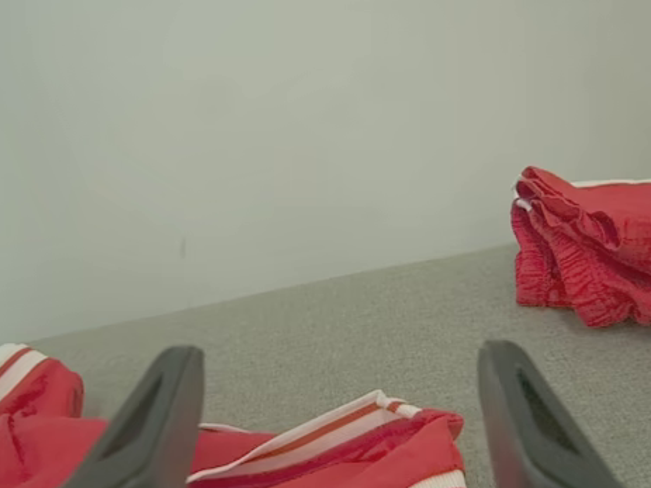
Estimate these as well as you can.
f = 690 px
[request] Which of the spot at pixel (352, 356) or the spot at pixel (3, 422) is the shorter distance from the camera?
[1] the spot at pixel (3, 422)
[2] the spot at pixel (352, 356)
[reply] 1
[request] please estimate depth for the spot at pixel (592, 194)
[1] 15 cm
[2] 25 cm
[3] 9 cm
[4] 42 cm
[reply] 4
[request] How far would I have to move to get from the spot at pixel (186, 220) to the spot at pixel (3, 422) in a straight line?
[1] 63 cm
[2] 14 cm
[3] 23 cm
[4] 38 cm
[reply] 4
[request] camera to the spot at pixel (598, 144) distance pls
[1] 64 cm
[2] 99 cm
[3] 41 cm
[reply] 1
